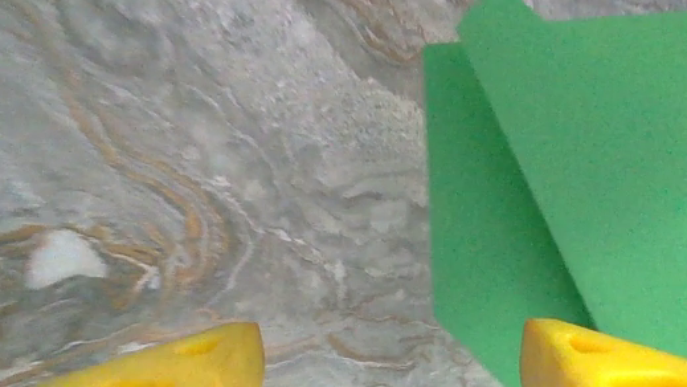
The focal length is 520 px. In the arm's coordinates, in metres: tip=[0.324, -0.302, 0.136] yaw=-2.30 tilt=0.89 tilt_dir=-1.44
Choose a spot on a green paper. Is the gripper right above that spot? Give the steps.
Green paper: pixel (589, 194)
Where the gripper would land: (180, 298)
Error right in the picture ≈ 0.086 m
Error up in the picture ≈ 0.034 m
Picture right, in the arm's axes = (cos(yaw), sin(yaw)) = (cos(-2.30), sin(-2.30)) = (-0.666, -0.746)
Picture up, in the arm's axes = (-sin(yaw), cos(yaw)) = (0.746, -0.666)
Move = error right × picture right + error up × picture up = 0.086 × (-0.666, -0.746) + 0.034 × (0.746, -0.666) = (-0.032, -0.087) m
Goal = tip + move = (0.324, -0.302) + (-0.032, -0.087) = (0.292, -0.389) m
Length of the move = √((-0.032)² + (-0.087)²) = 0.093 m
Lined up (within 0.02 m)? 0.093 ≥ 0.02, so no
